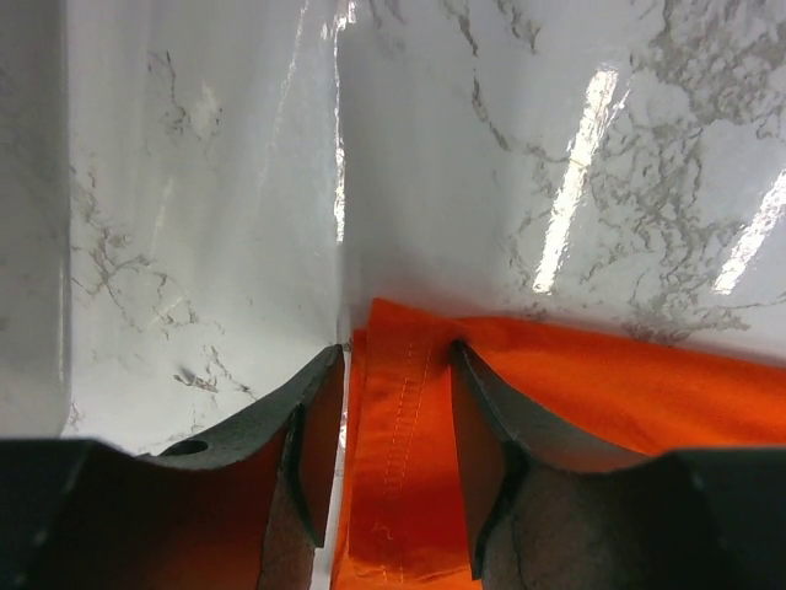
fingertips—the orange cloth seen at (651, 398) distance? Report lengths in m. Format: JSON
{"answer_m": 0.083}
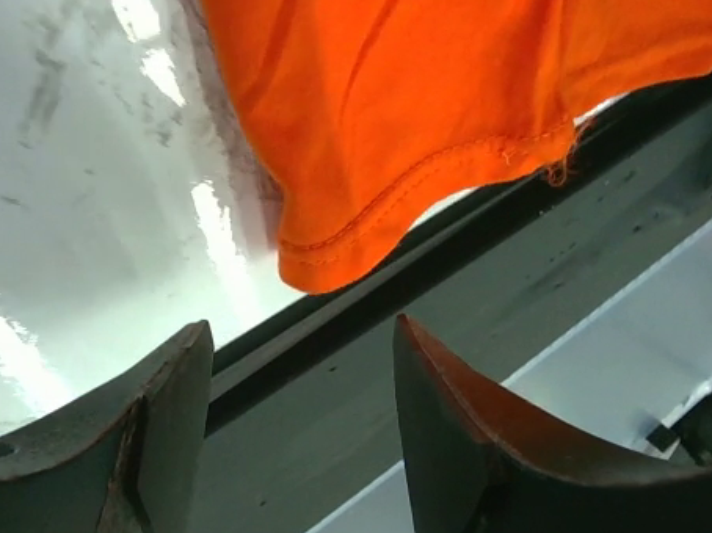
fingertips—the orange cloth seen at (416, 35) distance? Report lengths in m. Format: JSON
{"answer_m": 0.082}
